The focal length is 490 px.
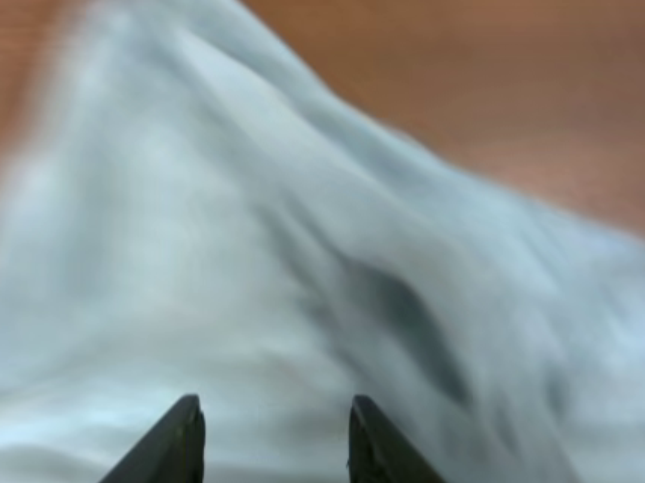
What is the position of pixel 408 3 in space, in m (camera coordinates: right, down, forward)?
(0.035, -0.097, 0.205)

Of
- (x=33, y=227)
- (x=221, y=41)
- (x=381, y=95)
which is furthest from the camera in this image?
(x=381, y=95)

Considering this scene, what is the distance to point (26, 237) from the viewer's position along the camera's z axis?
13.8 centimetres

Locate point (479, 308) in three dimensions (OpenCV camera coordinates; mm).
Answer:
(60, 26, 196)

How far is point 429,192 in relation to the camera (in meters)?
0.195

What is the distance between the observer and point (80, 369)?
139mm

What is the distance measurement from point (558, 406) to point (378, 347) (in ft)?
0.276

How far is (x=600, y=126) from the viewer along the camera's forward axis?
0.236 meters

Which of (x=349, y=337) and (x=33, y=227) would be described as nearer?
(x=33, y=227)

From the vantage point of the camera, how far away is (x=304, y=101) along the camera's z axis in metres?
0.180

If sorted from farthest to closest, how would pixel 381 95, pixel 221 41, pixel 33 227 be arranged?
pixel 381 95 → pixel 221 41 → pixel 33 227

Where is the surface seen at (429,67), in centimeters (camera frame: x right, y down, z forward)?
(4.3, -7.1, 20.4)

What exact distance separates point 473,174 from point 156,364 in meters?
0.142

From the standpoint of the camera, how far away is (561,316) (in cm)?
21.1

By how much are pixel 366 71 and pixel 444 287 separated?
3.48 inches

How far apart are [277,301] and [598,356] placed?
0.471 ft

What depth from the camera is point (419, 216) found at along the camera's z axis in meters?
0.191

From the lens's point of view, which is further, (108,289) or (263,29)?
(263,29)

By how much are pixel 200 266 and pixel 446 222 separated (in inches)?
3.83

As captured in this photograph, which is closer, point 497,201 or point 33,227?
point 33,227

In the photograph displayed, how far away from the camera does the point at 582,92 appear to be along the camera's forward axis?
235 millimetres

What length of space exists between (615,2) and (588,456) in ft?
0.701

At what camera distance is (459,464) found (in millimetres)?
182
